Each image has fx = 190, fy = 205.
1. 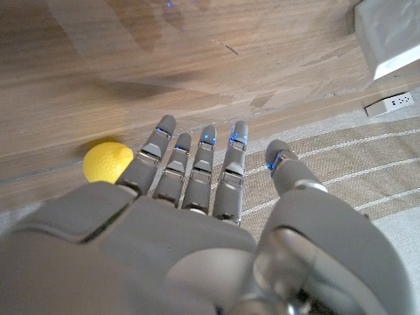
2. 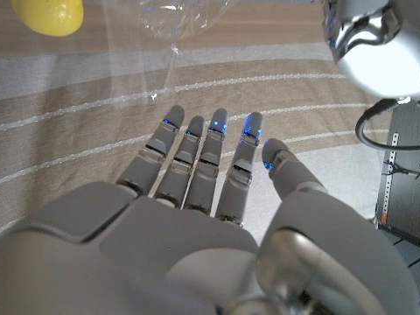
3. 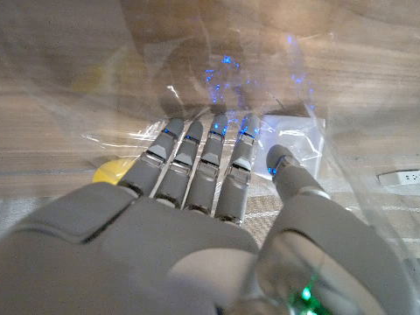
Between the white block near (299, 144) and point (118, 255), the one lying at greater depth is the white block near (299, 144).
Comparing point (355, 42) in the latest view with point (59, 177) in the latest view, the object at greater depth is point (59, 177) in the latest view.
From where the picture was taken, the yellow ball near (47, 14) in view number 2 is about 22.2 cm away.
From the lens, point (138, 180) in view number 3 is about 9.6 cm away.
